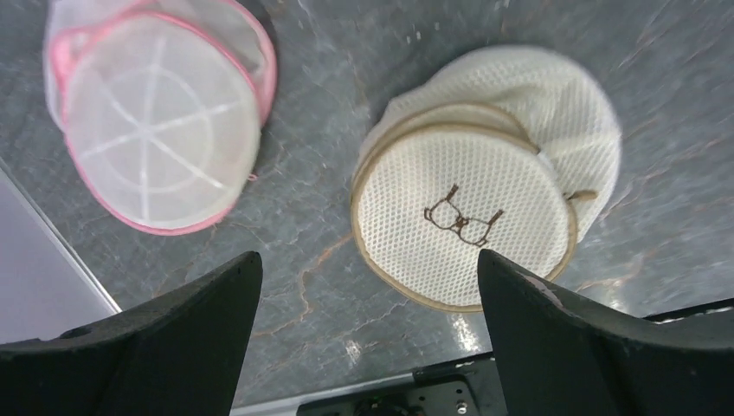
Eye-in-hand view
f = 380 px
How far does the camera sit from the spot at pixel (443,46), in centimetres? 26.3 centimetres
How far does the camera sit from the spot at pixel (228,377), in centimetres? 11.2 centimetres
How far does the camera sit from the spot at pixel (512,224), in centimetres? 27.7 centimetres
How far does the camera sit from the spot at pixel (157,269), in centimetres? 37.8 centimetres
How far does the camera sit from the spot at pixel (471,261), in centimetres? 29.9 centimetres
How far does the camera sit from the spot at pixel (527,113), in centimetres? 26.4 centimetres
